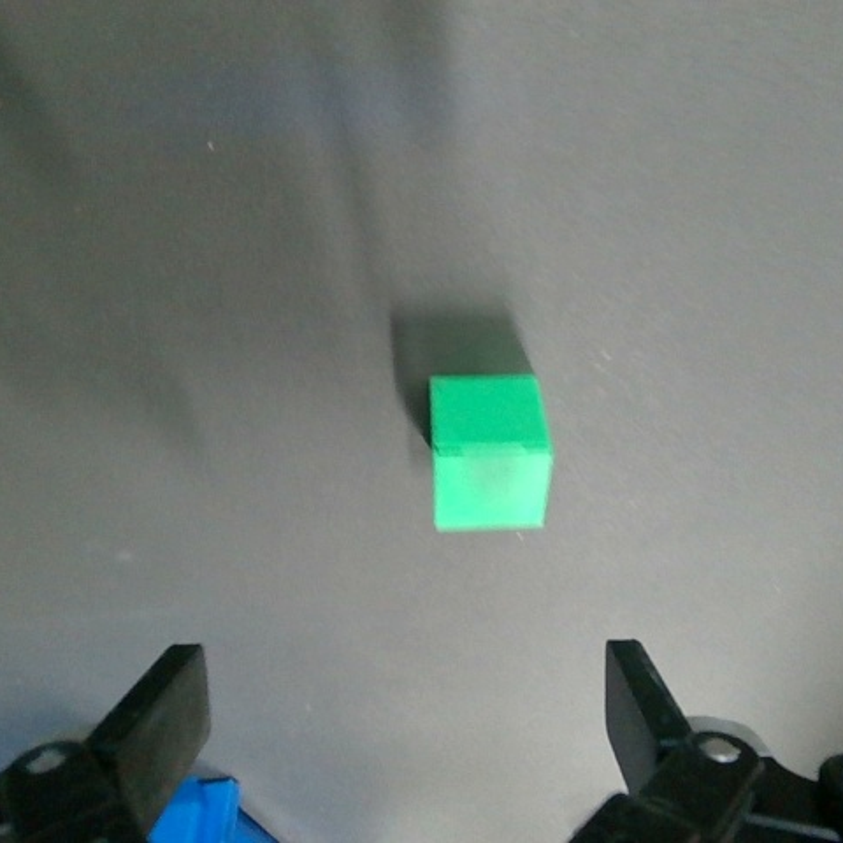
Do you know how wide the bright green cube is? -> 1.3 inches
What's your best estimate of how long the bright green cube is? -> 1.9 inches
Checking: how far is the bright green cube from my camera right now? -> 7.8 inches
